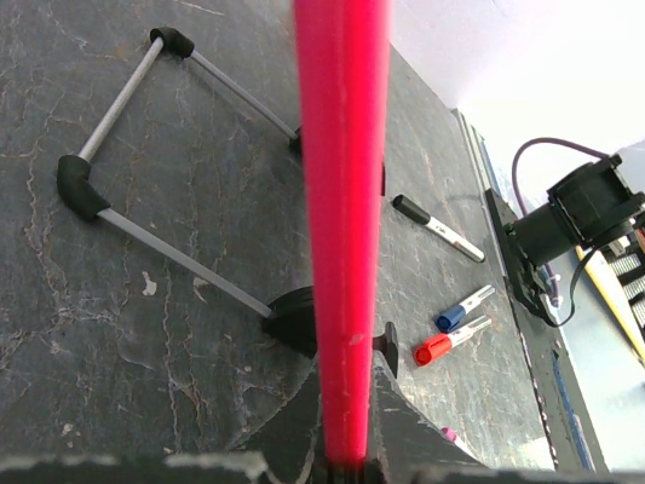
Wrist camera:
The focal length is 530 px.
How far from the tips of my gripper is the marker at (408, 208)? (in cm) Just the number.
30.3

